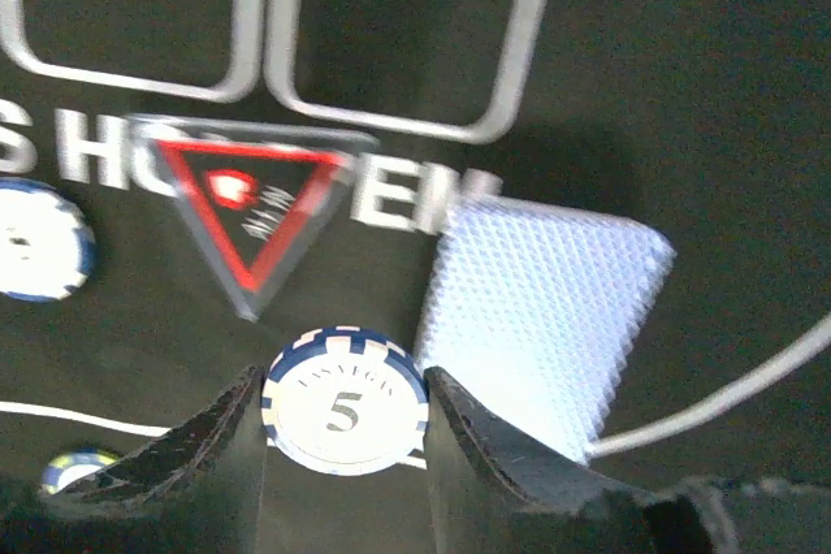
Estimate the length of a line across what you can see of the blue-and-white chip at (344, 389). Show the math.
Physical size: about 3.6 cm
Opposite edges: (344, 327), (344, 475)
Size in pixels = 475 - 327 = 148 px
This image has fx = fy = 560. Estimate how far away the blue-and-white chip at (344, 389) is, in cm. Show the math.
Distance = focal length * physical size / size in pixels = 560 * 3.6 / 148 = 13.6 cm
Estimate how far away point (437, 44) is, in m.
0.162
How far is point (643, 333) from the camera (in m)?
0.203
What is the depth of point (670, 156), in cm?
17.6
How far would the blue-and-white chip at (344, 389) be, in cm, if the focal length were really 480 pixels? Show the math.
Distance = focal length * physical size / size in pixels = 480 * 3.6 / 148 = 11.7 cm
